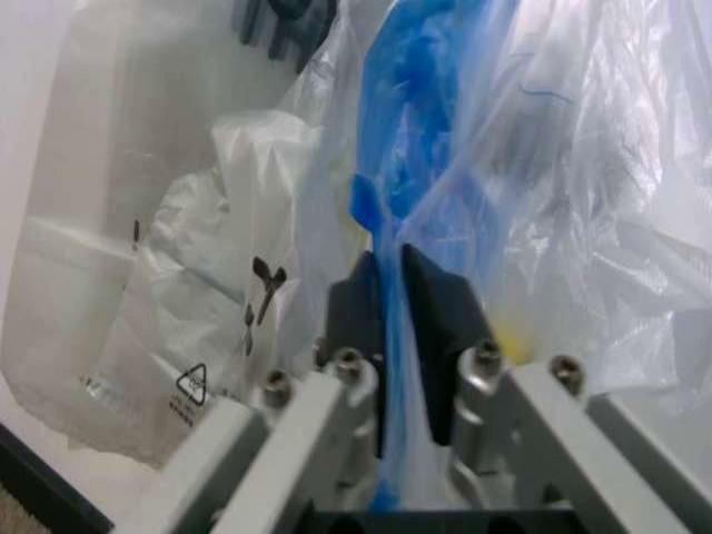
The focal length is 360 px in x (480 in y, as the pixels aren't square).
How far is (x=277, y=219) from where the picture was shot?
0.145 meters

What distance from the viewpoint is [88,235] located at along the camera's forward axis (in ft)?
0.649

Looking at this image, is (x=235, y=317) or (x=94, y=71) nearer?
(x=94, y=71)

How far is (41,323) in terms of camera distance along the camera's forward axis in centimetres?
20.5

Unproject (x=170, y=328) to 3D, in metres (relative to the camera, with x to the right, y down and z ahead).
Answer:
(-0.113, 0.028, 0.223)

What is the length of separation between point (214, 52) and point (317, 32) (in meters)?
0.056

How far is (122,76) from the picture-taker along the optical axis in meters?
0.173

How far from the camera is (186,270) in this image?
0.720ft

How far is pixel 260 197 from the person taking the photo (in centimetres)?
14.3

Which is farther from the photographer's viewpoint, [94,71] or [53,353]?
[53,353]

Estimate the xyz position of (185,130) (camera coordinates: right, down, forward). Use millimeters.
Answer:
(-90, -56, 192)

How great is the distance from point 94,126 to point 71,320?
88mm

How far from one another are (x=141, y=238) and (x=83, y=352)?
6.3 cm

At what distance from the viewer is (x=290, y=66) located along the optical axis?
19.9cm

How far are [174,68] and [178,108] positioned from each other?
1.5 centimetres

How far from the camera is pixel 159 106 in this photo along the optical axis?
18.3 cm

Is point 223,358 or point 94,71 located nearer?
point 94,71
